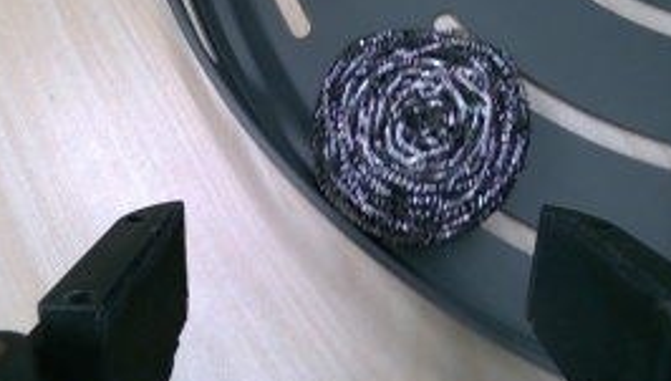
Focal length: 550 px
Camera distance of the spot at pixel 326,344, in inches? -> Its depth is about 7.0 inches.
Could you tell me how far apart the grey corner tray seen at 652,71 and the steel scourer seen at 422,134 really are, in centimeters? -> Roughly 8.6 centimeters in a straight line.
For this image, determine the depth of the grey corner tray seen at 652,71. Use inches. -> Around 6.9 inches.
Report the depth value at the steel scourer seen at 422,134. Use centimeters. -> The steel scourer seen at 422,134 sits about 14.2 centimeters away.
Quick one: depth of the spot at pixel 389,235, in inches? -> Depth: 5.9 inches.
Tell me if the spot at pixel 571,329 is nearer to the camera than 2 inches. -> No.
